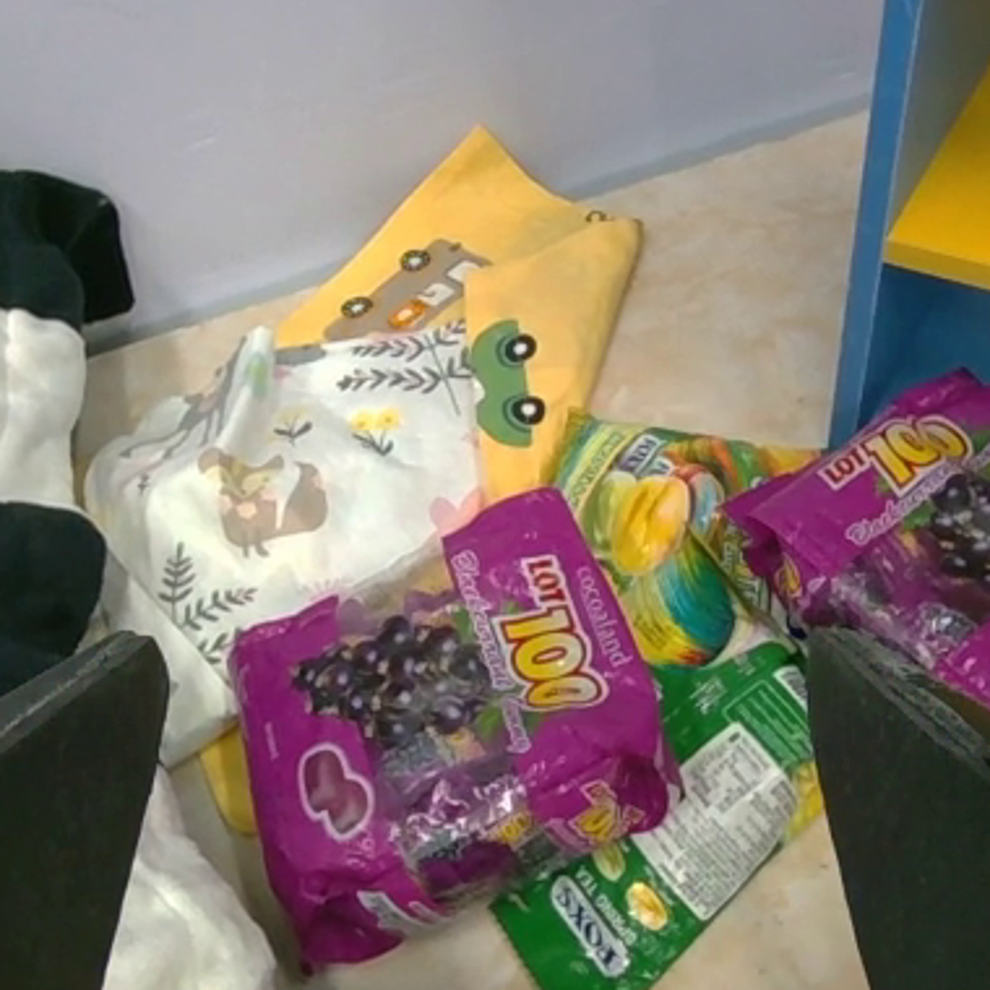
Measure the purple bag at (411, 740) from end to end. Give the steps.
Physical size ≈ 15.3 cm
Opposite edges: (257, 813), (630, 639)
Apparent size = sqrt((630 - 257)^2 + (813 - 639)^2) = 412 px
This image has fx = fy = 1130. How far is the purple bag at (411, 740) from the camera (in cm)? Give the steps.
Depth = focal length * physical size / apparent size = 1130 * 15.3 / 412 = 42.0 cm
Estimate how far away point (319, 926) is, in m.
0.41
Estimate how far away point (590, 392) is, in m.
0.59
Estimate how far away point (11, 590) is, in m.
0.43
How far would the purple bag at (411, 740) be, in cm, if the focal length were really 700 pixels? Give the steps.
Depth = focal length * physical size / apparent size = 700 * 15.3 / 412 = 26.0 cm
